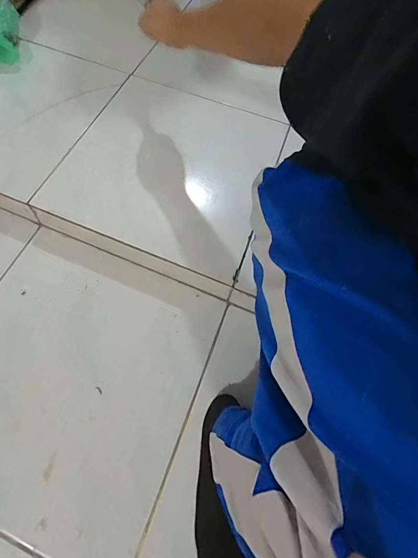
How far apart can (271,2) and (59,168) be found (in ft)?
1.677

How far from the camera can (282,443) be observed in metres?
0.251

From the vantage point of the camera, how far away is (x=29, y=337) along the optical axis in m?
0.624

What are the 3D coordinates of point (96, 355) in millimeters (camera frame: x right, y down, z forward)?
(-190, 117, 622)

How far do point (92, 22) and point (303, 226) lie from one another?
0.993m

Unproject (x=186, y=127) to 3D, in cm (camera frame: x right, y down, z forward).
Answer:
(-4.9, -33.0, 67.8)

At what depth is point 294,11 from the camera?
27.4 cm

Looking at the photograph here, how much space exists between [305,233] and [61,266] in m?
0.530

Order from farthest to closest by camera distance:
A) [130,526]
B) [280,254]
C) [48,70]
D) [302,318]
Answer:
1. [48,70]
2. [130,526]
3. [280,254]
4. [302,318]

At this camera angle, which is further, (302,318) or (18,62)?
(18,62)

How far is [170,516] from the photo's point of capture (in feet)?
1.871

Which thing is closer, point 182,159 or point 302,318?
point 302,318

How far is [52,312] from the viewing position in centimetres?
63.9

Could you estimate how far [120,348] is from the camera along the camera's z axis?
62.8 centimetres

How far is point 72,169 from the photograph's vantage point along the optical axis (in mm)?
638

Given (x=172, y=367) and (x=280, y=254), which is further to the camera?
(x=172, y=367)

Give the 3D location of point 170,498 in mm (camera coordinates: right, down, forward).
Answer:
(-56, 294, 576)

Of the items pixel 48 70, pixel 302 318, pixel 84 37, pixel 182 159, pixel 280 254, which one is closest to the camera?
pixel 302 318

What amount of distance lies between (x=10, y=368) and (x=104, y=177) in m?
0.363

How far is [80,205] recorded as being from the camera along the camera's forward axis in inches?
24.70

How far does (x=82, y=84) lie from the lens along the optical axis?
0.740m

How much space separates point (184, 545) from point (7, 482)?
267 mm

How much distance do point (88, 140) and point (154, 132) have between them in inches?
5.41
